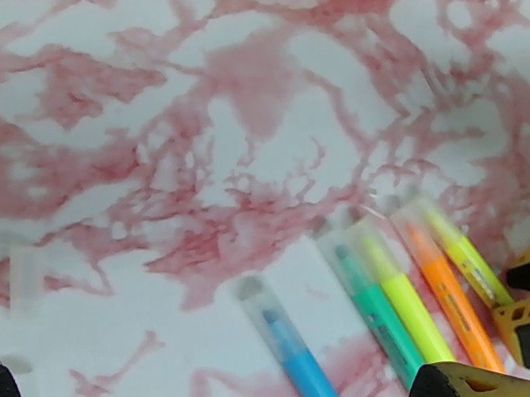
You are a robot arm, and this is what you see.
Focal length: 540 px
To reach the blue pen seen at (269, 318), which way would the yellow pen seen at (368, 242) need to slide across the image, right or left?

left

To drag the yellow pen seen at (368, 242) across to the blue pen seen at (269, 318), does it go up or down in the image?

down

